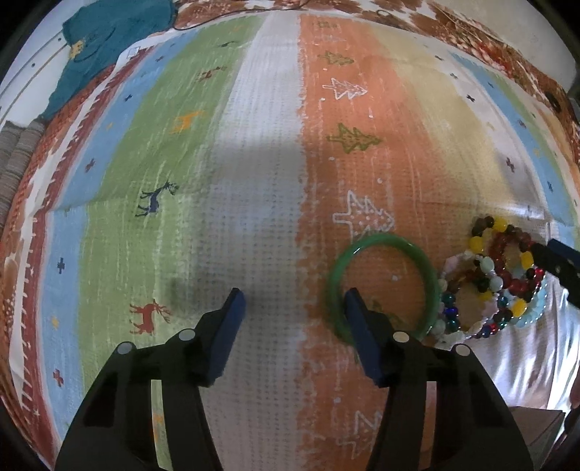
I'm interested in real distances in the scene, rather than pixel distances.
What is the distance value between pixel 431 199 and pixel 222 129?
0.548ft

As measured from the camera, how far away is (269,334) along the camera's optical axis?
111 mm

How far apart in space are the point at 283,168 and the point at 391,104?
0.130 m

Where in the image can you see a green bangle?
(380, 286)

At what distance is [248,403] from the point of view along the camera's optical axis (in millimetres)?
97

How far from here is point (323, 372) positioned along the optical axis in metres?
0.104

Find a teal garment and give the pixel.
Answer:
(105, 47)

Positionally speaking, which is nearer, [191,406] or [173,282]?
[191,406]

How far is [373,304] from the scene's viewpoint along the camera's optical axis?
0.391 ft

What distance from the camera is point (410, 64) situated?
0.648ft

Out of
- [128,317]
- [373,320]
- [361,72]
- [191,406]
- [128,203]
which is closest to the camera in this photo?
[191,406]

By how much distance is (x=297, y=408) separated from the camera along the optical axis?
0.096 m

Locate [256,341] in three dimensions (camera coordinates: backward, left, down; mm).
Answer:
(-110, 20, 55)

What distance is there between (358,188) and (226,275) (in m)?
0.098

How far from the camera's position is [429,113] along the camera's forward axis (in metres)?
0.165

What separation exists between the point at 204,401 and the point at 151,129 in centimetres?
22.3

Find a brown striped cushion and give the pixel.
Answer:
[14, 152]

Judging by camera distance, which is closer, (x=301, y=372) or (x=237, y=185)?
(x=301, y=372)

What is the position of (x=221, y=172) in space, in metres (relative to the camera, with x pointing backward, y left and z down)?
(-0.140, 0.049, -0.045)

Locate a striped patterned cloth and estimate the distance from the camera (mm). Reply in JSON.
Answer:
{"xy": [261, 181], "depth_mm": 138}

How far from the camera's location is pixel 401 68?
0.192 metres
